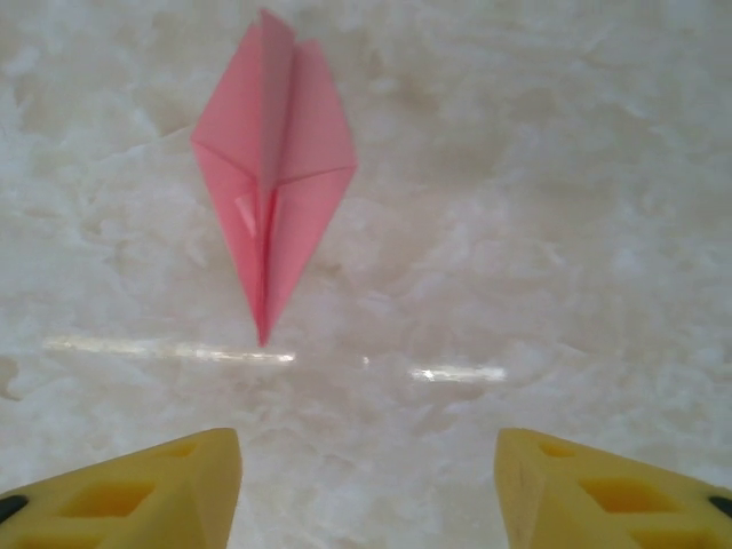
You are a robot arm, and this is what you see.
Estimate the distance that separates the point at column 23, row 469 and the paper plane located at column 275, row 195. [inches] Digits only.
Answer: 8.7
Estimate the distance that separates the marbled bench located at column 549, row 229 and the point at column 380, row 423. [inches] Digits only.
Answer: 6.7
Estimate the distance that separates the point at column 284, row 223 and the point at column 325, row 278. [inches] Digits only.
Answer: 1.7
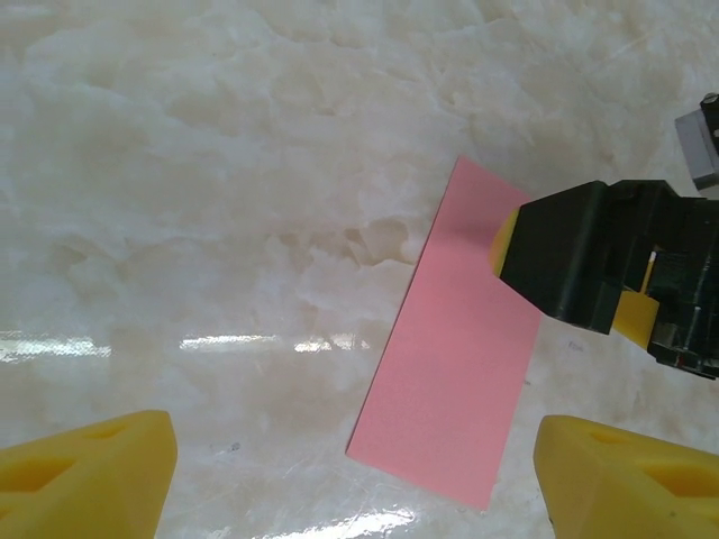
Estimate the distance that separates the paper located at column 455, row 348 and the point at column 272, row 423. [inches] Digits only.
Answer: 4.5
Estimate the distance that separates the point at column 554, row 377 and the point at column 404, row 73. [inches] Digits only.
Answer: 8.6
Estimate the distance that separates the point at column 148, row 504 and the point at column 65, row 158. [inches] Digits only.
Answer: 6.5
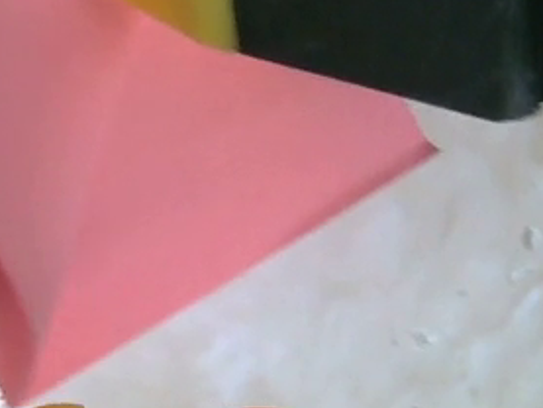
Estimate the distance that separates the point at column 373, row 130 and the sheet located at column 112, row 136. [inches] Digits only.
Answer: 2.5
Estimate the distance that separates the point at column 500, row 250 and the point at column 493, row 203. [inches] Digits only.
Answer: 0.5
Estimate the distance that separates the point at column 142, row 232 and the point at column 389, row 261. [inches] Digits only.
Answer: 2.6
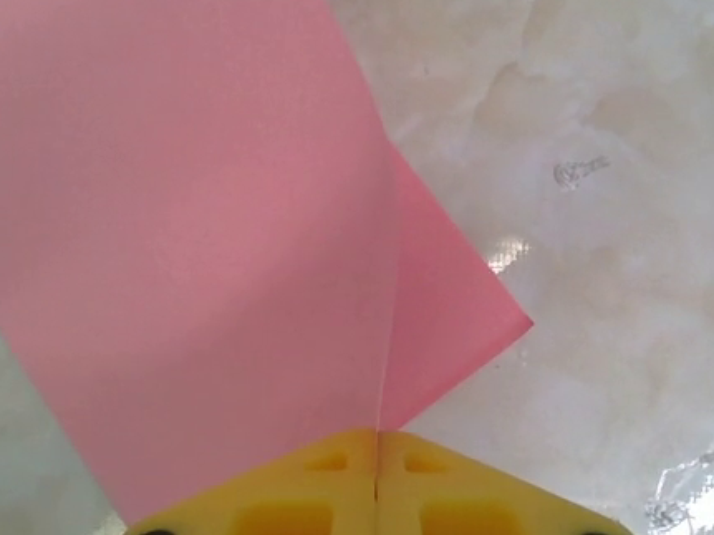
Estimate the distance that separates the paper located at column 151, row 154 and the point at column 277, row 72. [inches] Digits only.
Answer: 1.4
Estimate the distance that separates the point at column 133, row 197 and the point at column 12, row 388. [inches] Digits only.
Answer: 1.9
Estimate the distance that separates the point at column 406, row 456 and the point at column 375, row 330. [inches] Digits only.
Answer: 2.5
